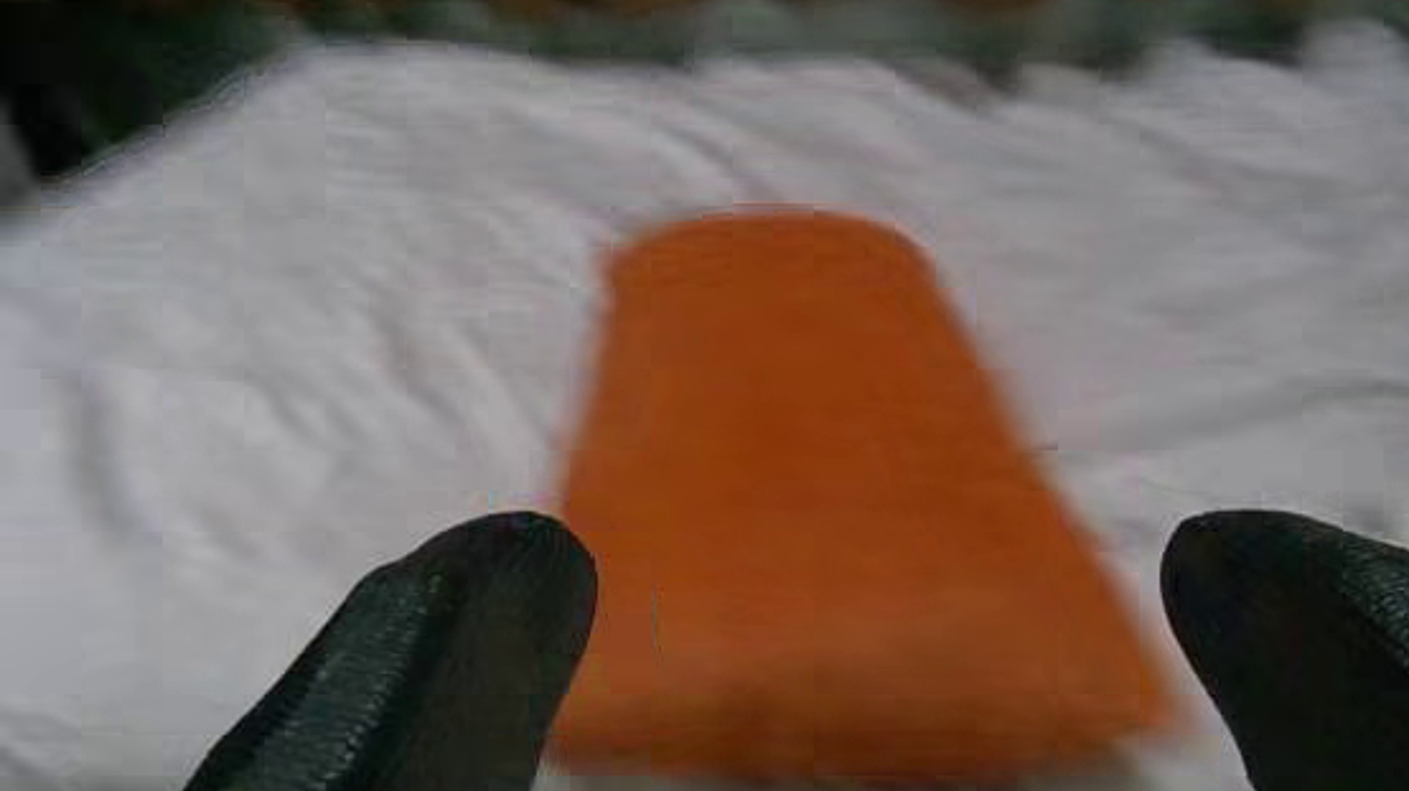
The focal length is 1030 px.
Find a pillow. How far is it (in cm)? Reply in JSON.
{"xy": [850, 591], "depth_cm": 34.0}
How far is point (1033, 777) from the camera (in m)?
0.367
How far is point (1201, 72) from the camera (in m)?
0.985
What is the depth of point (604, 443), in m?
0.428
